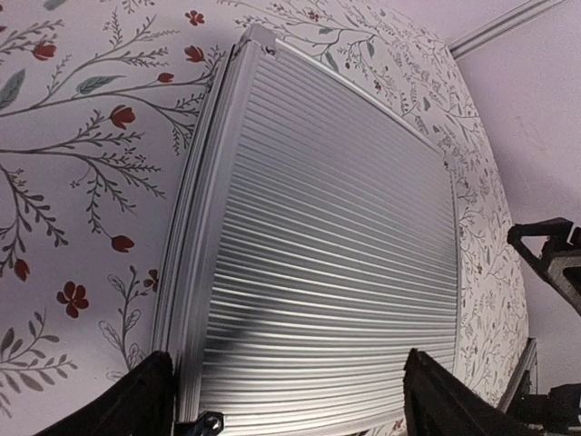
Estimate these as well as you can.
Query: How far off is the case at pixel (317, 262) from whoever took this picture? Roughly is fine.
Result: In camera coordinates, the case at pixel (317, 262) has a depth of 14 centimeters.
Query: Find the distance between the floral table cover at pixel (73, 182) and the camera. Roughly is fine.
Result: Measured from the camera, the floral table cover at pixel (73, 182) is 14 centimeters away.
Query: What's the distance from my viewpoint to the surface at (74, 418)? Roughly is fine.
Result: In camera coordinates, the surface at (74, 418) has a depth of 5 centimeters.
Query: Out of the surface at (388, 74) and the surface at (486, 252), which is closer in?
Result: Of the surface at (388, 74) and the surface at (486, 252), nearest the camera position is the surface at (388, 74).
